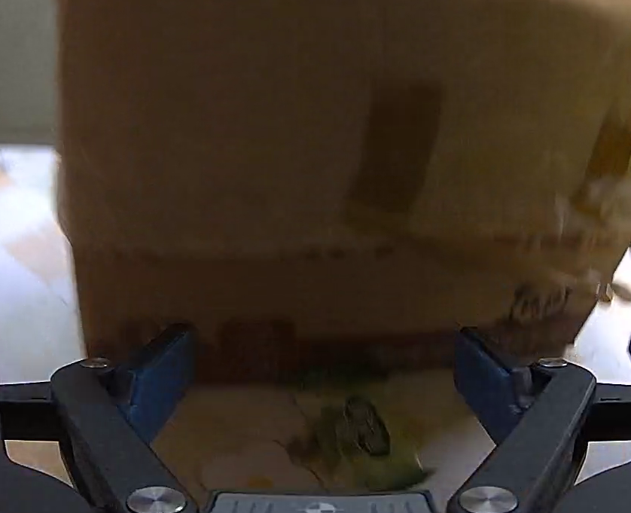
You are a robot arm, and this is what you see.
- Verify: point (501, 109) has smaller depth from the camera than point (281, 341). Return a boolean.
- True
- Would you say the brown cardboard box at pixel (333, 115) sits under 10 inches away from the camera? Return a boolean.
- True
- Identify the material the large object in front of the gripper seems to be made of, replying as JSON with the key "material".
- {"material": "cardboard"}
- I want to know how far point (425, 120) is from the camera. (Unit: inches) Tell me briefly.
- About 7.7 inches.
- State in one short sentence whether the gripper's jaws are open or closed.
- The gripper's jaws are open.
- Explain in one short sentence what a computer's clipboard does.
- It temporarily holds copied or cut data so that it can be pasted elsewhere.
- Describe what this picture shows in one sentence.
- A large brown box with strips of tape on it fills most of the view in front of a robot gripper with dark fingers, above a light surface with a floral pattern.
